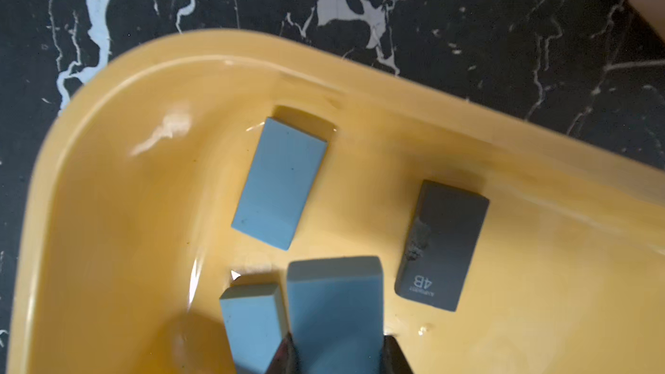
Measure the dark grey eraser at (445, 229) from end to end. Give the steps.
Actual size ≈ 4.4 cm
Endpoints: (424, 303), (457, 188)
Apparent size = sqrt((457 - 424)^2 + (303 - 188)^2) = 120 px
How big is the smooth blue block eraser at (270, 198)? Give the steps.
Actual size ≈ 4.3 cm
Endpoints: (256, 238), (297, 129)
Apparent size = sqrt((297 - 256)^2 + (238 - 129)^2) = 116 px
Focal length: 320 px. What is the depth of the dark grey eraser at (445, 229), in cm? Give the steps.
Distance from the camera = focal length * actual size / apparent size = 320 * 4.4 / 120 = 11.7 cm
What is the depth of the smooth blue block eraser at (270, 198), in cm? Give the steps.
Distance from the camera = focal length * actual size / apparent size = 320 * 4.3 / 116 = 11.9 cm
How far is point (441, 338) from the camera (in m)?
0.137
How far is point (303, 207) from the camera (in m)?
0.122
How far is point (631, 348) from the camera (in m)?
0.131
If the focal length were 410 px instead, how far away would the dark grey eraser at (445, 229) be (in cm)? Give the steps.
Distance from the camera = focal length * actual size / apparent size = 410 * 4.4 / 120 = 15.0 cm
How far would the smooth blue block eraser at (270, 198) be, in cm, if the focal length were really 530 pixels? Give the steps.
Distance from the camera = focal length * actual size / apparent size = 530 * 4.3 / 116 = 19.6 cm
